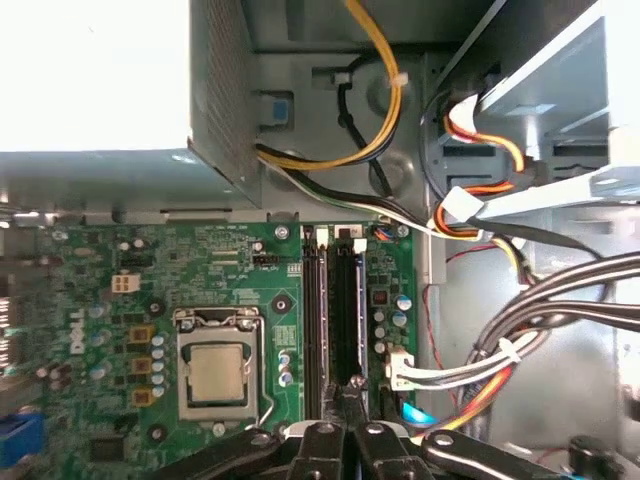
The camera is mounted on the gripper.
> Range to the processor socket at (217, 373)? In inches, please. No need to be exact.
Roughly 9 in.
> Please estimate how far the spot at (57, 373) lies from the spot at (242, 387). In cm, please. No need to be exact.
Roughly 11 cm.
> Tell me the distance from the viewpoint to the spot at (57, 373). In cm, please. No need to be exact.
Roughly 23 cm.
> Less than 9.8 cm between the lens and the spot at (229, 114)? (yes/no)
No.
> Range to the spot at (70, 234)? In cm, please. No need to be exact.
Roughly 24 cm.
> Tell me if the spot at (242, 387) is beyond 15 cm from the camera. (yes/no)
Yes.
